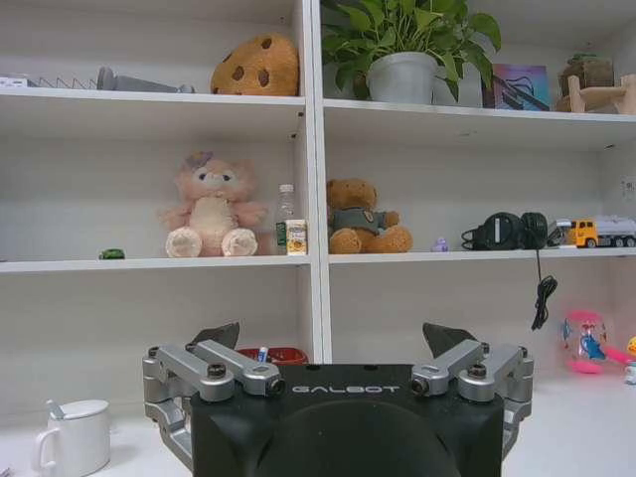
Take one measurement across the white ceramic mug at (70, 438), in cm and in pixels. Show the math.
Real span: about 10.4 cm
Edge pixels: (37, 438), (109, 438)
Span in the image = 109 - 37 = 72 px
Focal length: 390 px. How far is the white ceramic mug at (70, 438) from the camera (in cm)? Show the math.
Distance = focal length * real span / span in the image = 390 * 10.4 / 72 = 56.3 cm
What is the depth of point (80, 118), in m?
0.867
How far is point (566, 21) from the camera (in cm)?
113.6
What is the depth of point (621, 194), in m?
1.172
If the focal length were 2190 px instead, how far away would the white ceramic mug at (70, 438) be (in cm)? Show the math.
Distance = focal length * real span / span in the image = 2190 * 10.4 / 72 = 316.3 cm
